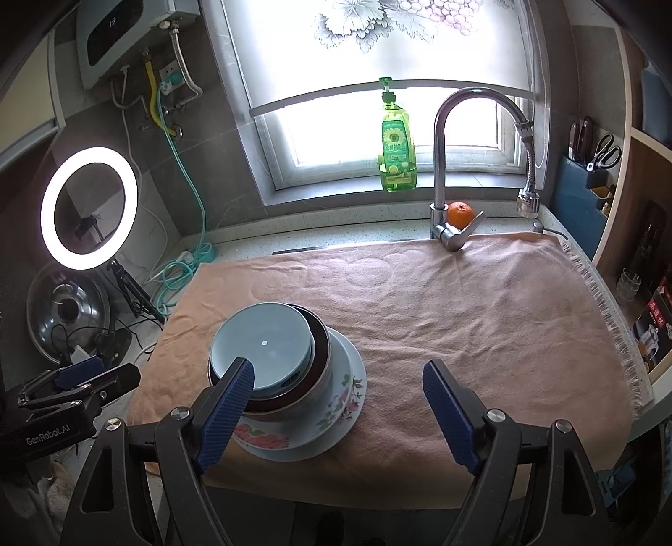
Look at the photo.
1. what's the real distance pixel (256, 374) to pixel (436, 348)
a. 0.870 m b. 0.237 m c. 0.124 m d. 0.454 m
b
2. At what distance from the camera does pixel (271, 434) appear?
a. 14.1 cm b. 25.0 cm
b
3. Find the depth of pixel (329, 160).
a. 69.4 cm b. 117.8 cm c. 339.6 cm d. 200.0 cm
a
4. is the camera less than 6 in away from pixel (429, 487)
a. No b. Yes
a
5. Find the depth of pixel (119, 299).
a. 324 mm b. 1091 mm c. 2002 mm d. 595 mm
d
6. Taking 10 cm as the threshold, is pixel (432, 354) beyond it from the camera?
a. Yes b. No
a
